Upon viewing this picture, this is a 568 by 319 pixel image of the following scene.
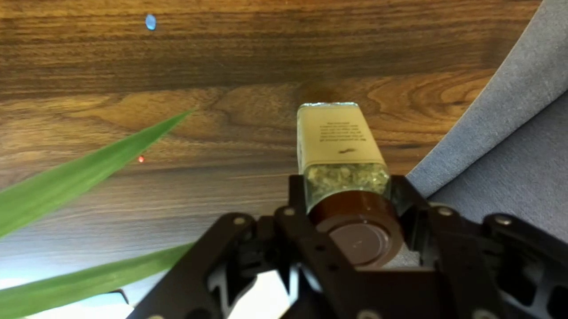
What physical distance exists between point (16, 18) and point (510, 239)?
0.274 metres

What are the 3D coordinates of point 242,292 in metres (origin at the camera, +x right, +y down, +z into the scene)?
(-0.015, 0.047, 0.116)

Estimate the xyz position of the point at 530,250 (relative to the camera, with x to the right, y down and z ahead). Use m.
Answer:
(0.077, 0.028, 0.102)

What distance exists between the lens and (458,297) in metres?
0.074

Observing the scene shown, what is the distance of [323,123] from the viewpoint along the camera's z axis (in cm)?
19.1

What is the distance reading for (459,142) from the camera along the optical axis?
104.1 cm

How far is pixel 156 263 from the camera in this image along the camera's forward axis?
339 mm

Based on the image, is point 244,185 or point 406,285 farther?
point 244,185

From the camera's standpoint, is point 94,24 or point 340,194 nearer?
point 340,194

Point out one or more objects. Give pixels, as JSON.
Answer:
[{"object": "glass jar", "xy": [339, 133]}]

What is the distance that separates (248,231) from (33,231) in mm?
294

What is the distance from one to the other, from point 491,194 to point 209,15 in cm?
108.0

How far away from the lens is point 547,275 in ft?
0.323

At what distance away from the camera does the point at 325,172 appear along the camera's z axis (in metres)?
0.155

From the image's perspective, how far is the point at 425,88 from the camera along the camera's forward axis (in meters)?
0.240

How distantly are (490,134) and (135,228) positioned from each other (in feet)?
3.530

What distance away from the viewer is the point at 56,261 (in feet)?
1.090

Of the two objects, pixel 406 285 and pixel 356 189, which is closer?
pixel 406 285
